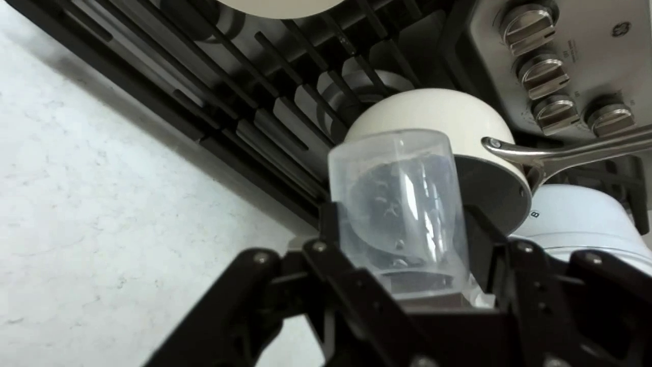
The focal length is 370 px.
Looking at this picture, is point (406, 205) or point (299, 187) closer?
point (406, 205)

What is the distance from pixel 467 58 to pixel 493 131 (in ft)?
0.307

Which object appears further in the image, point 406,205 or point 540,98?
point 540,98

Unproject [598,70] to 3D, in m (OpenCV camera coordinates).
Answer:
(0.289, -0.123, 0.402)

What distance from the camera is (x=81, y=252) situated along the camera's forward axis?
1.360 feet

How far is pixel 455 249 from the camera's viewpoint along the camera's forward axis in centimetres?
14.6

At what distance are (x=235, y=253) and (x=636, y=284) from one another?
1.803ft

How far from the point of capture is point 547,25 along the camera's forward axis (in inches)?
13.14

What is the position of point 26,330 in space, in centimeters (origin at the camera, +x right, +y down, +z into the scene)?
(-29.1, 14.0, 36.1)

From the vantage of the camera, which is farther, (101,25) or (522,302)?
(101,25)

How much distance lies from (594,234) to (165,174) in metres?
0.563

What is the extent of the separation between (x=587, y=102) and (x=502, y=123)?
13.3 centimetres

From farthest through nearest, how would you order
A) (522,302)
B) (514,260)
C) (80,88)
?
(80,88) > (514,260) > (522,302)

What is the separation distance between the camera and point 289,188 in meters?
0.603

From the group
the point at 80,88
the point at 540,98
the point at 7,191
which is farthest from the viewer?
the point at 80,88

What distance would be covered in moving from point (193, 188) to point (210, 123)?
0.411ft

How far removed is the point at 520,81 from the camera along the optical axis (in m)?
0.398

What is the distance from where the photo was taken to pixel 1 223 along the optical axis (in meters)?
0.366

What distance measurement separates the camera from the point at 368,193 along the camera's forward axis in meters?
0.152

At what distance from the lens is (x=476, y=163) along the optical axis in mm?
350

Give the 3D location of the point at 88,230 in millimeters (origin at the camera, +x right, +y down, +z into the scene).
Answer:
(-274, 53, 426)

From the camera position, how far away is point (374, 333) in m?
0.078

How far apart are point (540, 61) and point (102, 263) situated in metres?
0.523
